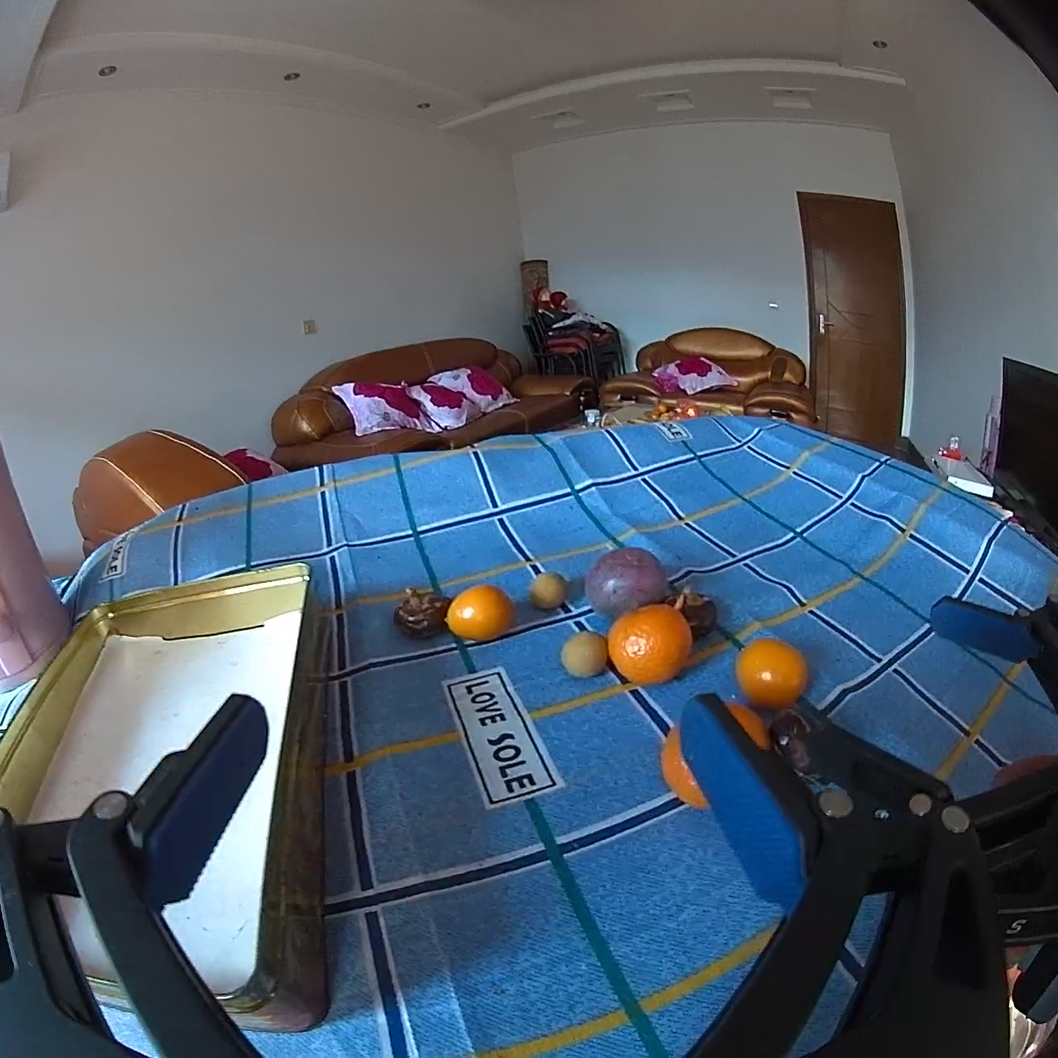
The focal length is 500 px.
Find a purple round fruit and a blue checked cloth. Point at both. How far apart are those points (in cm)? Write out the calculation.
Purple round fruit: at (628, 578), depth ≈ 29.0 cm
Blue checked cloth: at (592, 916), depth ≈ 14.7 cm
Difference in the image plane ≈ 13.1 cm
Depth difference = 29.0 − 14.7 = 14.3 cm
Straight-line distance = √(difference in the image plane² + depth difference²) = √(13.1² + 14.3²) = 19.4 cm
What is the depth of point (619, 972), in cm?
12.3
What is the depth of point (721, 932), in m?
0.127
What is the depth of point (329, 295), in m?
2.700
